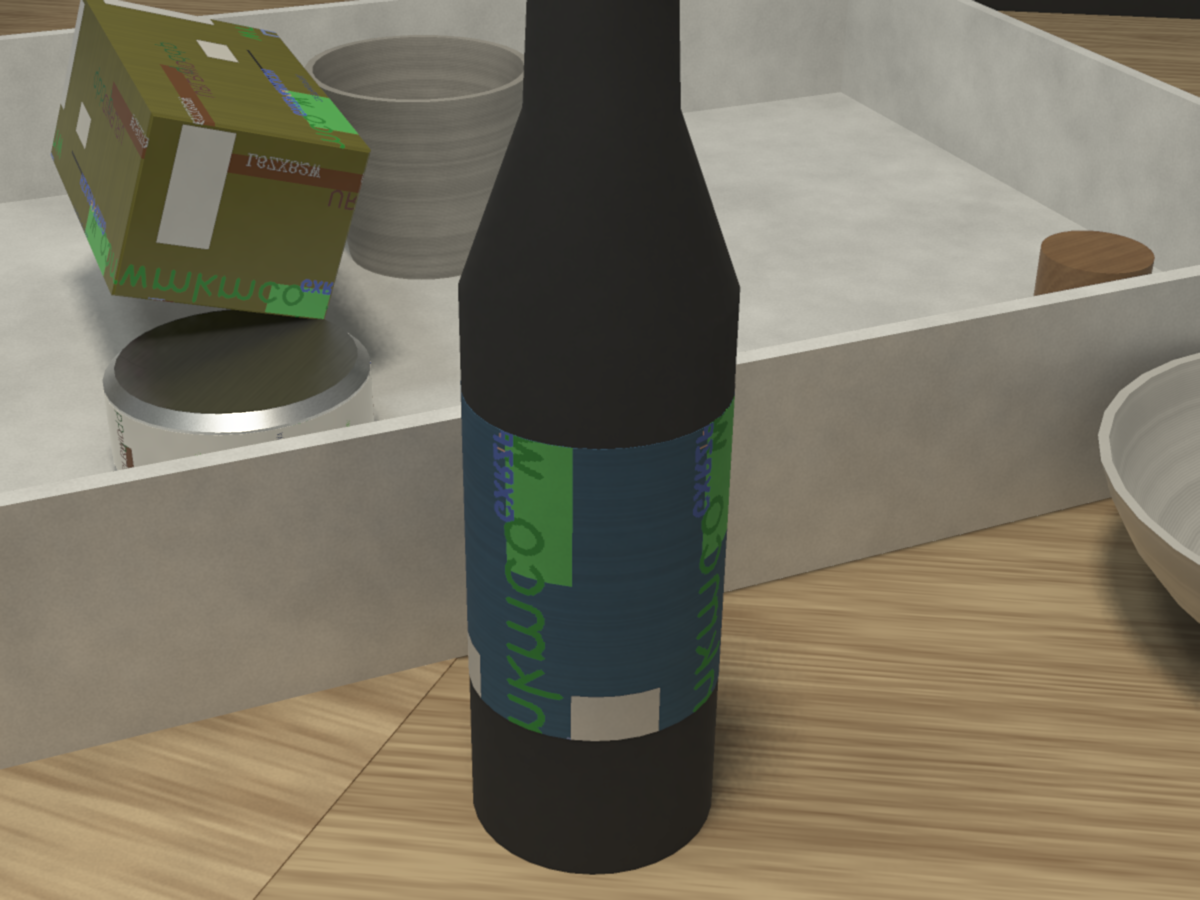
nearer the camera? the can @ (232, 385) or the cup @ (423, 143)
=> the can
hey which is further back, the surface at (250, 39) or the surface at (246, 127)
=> the surface at (250, 39)
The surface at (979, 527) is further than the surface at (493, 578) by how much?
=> 6.5 inches
